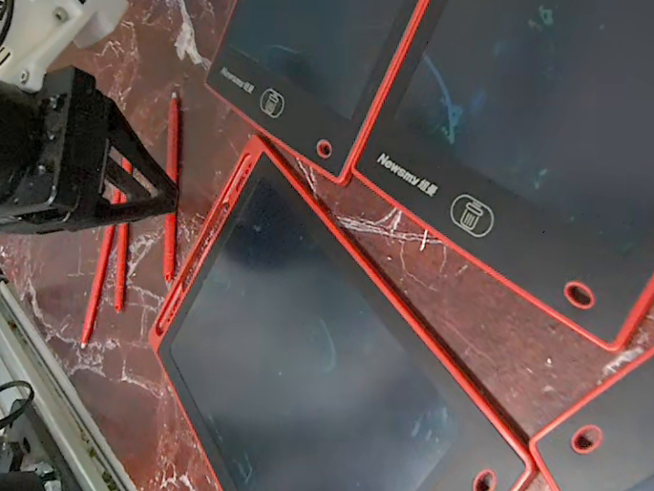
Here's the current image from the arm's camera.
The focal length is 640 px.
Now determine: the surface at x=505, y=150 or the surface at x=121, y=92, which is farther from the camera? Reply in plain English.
Given the surface at x=505, y=150 and the surface at x=121, y=92, the farther one from the lens is the surface at x=121, y=92.
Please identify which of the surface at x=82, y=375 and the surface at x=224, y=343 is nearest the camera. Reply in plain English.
Weighing the surface at x=82, y=375 against the surface at x=224, y=343 for camera distance, the nearer is the surface at x=224, y=343.
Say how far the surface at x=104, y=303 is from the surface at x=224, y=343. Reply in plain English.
In the real scene, the surface at x=104, y=303 and the surface at x=224, y=343 are separated by 15.0cm, point to point.
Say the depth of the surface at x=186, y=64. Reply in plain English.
From the lens, the surface at x=186, y=64 is about 42.9cm away.
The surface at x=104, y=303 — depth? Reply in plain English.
In camera coordinates, the surface at x=104, y=303 has a depth of 46.5cm.
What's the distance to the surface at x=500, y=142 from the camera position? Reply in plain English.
The distance between the camera and the surface at x=500, y=142 comes out to 25.2cm.
